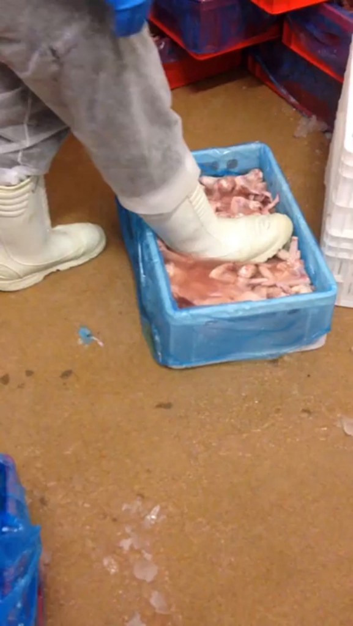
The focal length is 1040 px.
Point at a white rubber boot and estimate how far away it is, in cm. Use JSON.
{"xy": [221, 232], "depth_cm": 235.2}
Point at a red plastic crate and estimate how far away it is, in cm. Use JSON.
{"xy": [297, 81], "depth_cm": 295.6}
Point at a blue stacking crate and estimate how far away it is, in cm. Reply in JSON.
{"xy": [239, 317], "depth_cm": 222.0}
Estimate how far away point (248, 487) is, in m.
2.165
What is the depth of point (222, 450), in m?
2.213
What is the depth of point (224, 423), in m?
2.253
